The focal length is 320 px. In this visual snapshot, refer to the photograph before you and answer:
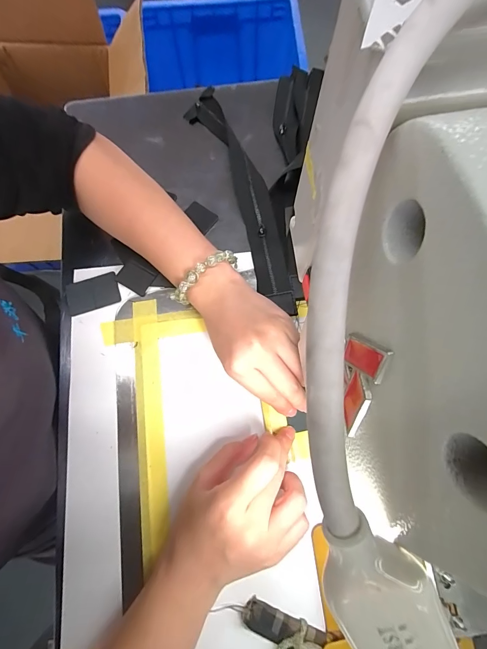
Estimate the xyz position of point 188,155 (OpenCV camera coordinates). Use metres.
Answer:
(-0.064, -0.197, 0.368)

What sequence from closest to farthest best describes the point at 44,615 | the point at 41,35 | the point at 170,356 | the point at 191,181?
the point at 170,356 → the point at 191,181 → the point at 41,35 → the point at 44,615

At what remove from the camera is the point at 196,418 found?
294 millimetres

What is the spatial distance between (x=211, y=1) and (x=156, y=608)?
1016mm

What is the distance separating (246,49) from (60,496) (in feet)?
3.16

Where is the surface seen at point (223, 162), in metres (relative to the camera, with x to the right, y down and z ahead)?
(-0.022, -0.186, 0.362)

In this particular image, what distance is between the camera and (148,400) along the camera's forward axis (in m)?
0.30

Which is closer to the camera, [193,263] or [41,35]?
[193,263]

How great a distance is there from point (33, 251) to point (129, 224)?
11.69 inches

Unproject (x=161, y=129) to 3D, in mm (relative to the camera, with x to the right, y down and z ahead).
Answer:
(-98, -234, 379)

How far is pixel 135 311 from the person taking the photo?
0.32 m

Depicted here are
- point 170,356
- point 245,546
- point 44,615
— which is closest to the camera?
point 245,546

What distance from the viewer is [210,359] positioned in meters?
0.31

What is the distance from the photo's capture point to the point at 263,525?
21.6 cm

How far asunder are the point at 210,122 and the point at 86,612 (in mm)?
497

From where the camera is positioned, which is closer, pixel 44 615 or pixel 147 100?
pixel 147 100

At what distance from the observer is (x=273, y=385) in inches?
9.67

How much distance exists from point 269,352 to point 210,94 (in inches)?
13.05

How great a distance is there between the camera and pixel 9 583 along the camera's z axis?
2.732 feet

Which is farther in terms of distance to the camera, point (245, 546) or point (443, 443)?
point (245, 546)

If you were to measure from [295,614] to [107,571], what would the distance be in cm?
15.5

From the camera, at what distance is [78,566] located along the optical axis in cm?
25.9

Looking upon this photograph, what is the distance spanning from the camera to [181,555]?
0.23 metres
